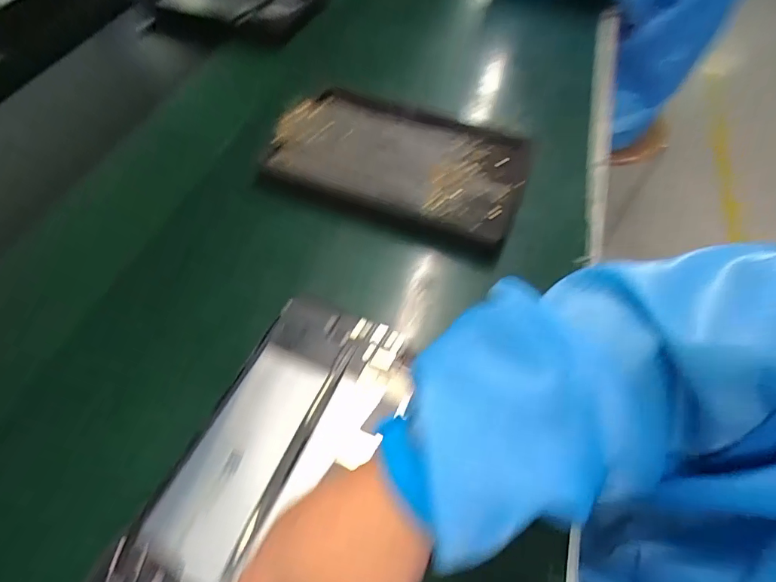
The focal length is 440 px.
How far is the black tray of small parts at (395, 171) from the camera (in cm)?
45.5
